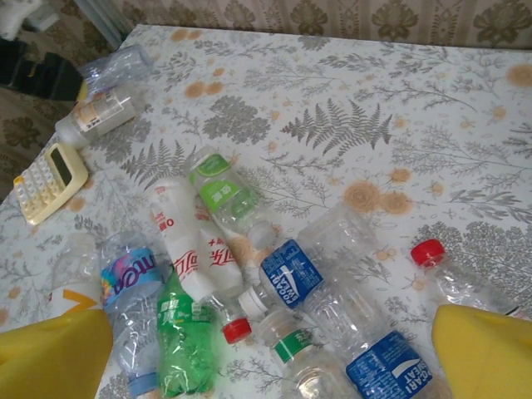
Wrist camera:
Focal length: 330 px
> To tow the yellow calculator toward the nearer side edge of the picture, do you pull it left?
Yes
> Suppose someone rolled the green bottle seen at (187,370) directly at the yellow calculator. Would it head toward the left or right of the photo?
Left
